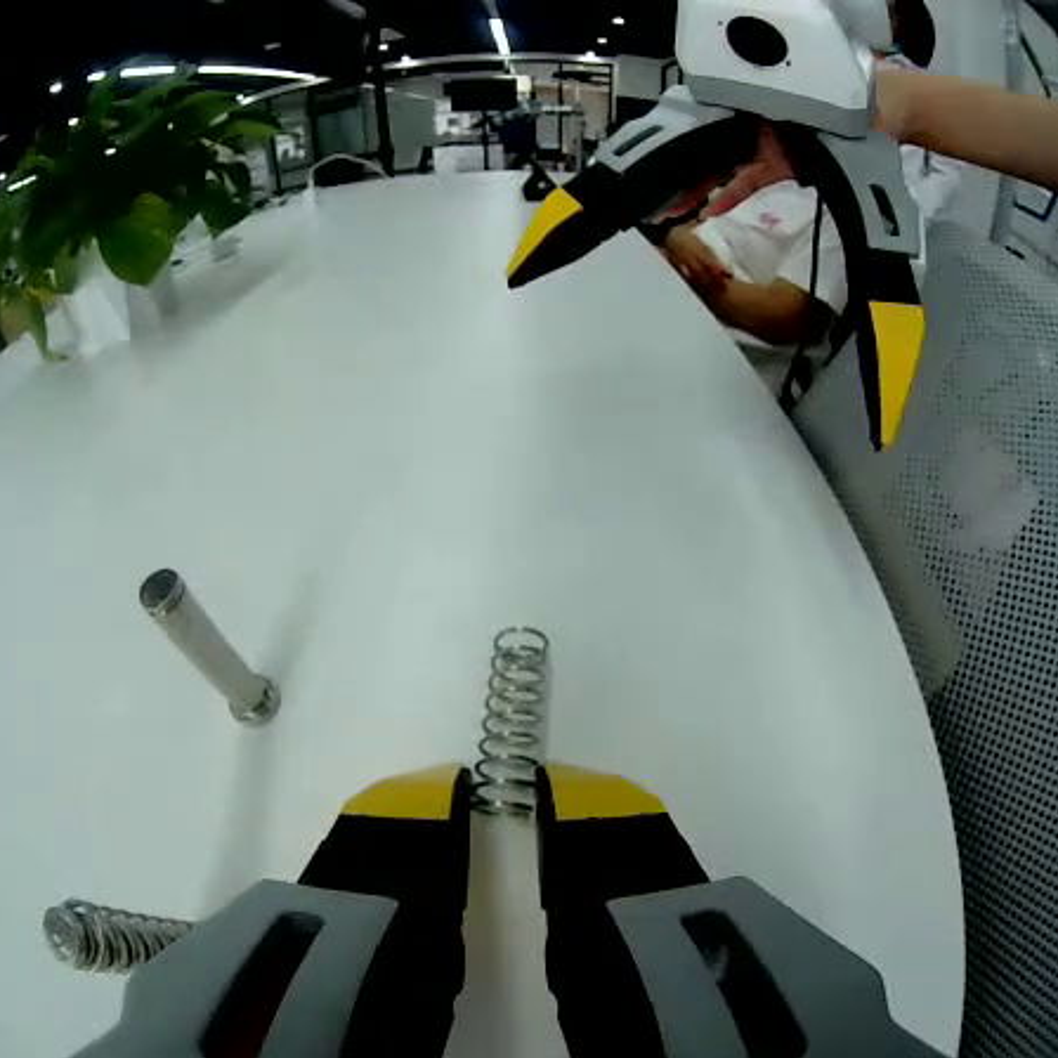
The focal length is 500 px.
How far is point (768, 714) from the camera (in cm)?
13.3
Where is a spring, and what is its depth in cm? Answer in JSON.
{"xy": [518, 695], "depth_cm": 13.9}
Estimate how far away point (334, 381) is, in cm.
27.5
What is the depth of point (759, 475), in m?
0.21
